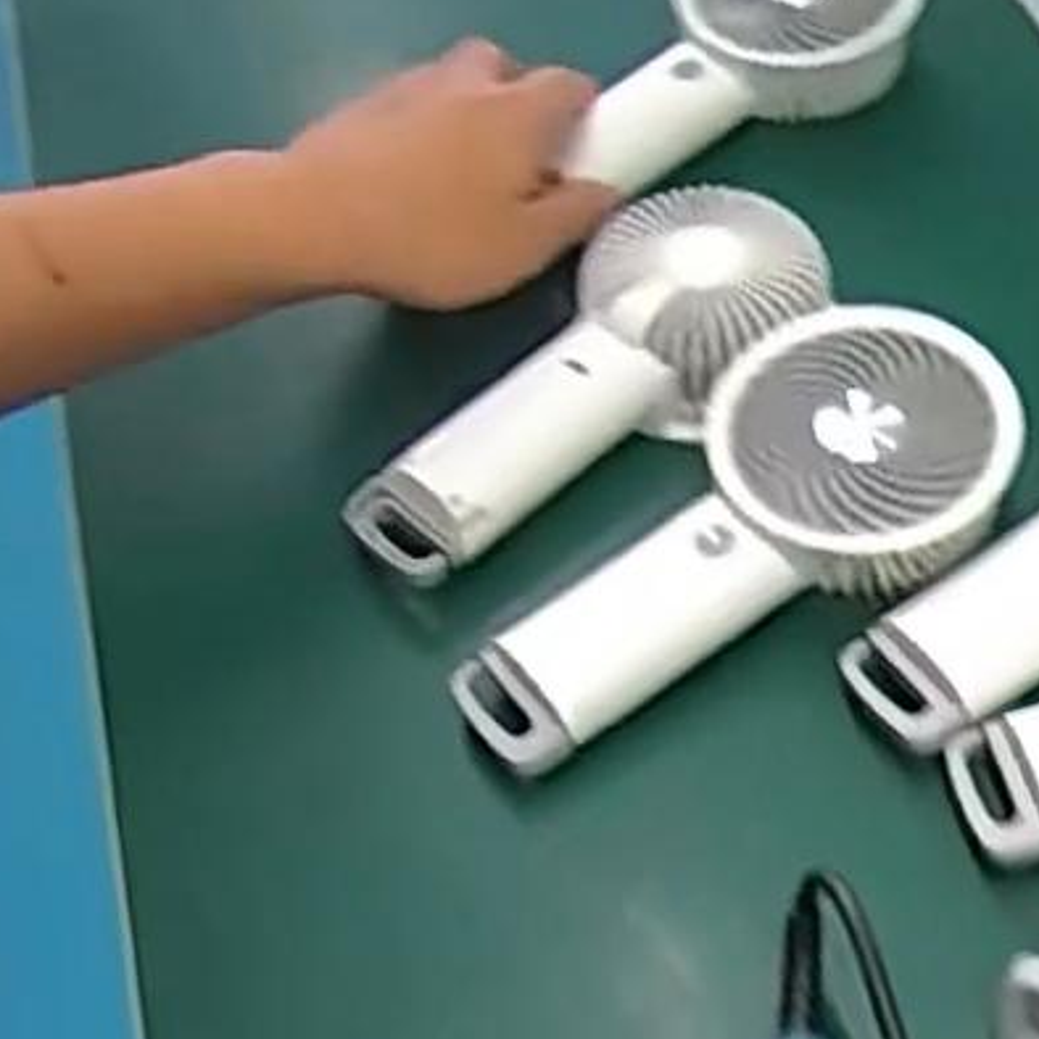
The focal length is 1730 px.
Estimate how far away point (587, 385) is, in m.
0.531
